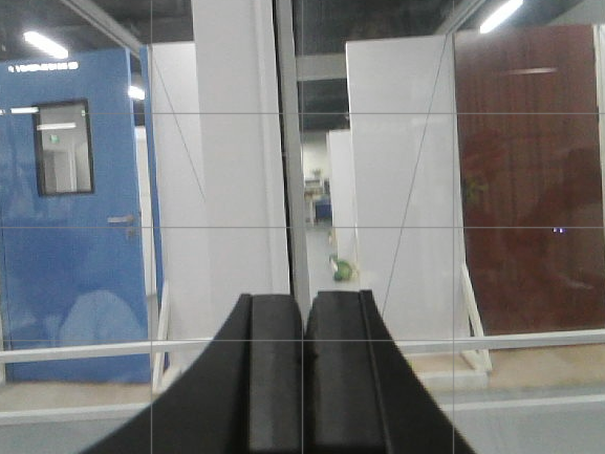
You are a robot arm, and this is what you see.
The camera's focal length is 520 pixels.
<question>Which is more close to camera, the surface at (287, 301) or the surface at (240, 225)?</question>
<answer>Between the surface at (287, 301) and the surface at (240, 225), the lens is nearest to the surface at (287, 301).</answer>
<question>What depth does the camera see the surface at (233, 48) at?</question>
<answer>The camera sees the surface at (233, 48) at a depth of 17.6 in.</answer>
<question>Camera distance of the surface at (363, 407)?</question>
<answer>The z-distance from the camera to the surface at (363, 407) is 3.1 in.</answer>
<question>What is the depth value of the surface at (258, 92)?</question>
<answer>Along the camera's viewing axis, the surface at (258, 92) is 17.7 in out.</answer>
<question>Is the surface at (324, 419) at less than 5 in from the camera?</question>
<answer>yes</answer>
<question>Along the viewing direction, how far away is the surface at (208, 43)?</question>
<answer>Seen from the camera, the surface at (208, 43) lies at a depth of 17.5 in.</answer>
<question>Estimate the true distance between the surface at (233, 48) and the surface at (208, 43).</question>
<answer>Between the surface at (233, 48) and the surface at (208, 43), the distance is 0.9 in.</answer>
